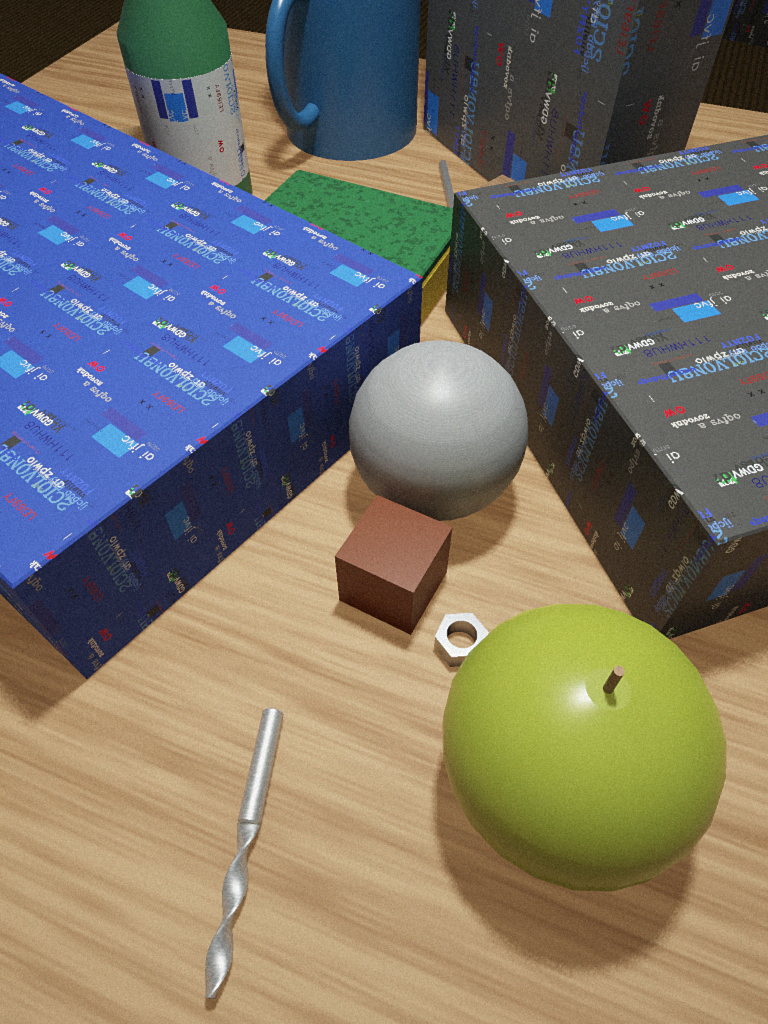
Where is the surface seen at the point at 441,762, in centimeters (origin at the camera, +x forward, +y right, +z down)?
(22.6, 1.8, 8.0)

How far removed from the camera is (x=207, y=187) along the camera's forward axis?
1.043 feet

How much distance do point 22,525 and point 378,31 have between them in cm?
35.1

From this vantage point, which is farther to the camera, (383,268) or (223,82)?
(223,82)

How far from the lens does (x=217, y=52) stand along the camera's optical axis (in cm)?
35.7

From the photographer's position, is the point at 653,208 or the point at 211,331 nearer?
the point at 211,331

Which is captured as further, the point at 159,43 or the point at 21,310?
the point at 159,43

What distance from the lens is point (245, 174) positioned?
1.355 feet

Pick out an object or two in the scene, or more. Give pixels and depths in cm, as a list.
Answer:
- ball (439, 429): 23.3 cm
- mug (345, 74): 41.4 cm

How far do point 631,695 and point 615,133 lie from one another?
0.953ft

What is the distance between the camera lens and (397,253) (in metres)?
0.339

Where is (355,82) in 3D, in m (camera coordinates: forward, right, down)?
(0.418, -0.017, -0.253)

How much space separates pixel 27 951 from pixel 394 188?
1.351 ft

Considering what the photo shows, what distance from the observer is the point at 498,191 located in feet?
1.019

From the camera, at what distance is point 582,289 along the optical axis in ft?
0.881

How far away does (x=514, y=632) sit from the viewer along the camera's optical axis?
0.619 ft

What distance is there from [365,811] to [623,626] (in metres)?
0.098

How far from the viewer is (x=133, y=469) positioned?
0.219 m
